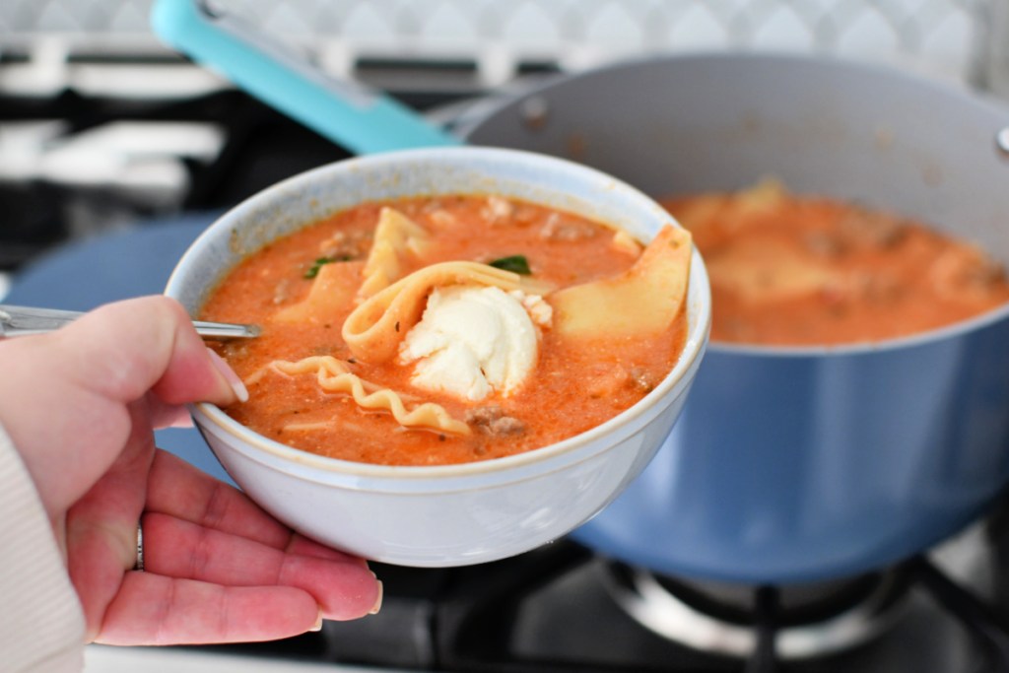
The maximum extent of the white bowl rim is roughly 14 cm.
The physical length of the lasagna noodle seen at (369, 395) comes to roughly 6 cm.
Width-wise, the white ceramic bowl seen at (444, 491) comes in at 14 cm.
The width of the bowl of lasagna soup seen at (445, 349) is 16 cm.
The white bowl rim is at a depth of 43 cm.
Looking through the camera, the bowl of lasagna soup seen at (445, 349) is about 48 cm away.
